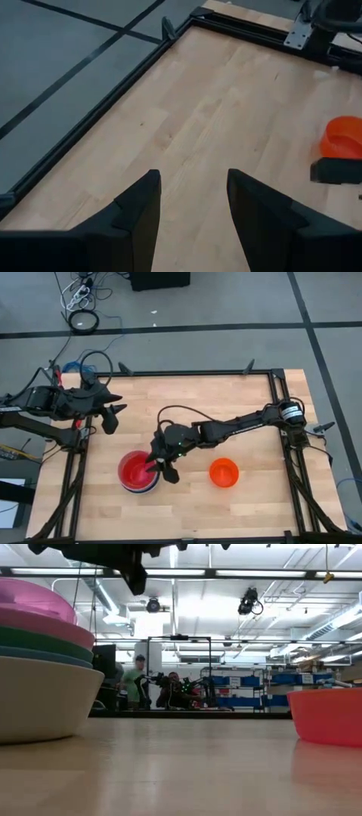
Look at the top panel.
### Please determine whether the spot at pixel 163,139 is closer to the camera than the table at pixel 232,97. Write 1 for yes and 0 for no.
1

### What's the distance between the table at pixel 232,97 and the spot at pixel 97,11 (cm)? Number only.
233.8

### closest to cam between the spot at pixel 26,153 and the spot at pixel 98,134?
spot at pixel 98,134

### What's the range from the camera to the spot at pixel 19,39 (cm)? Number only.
207.9

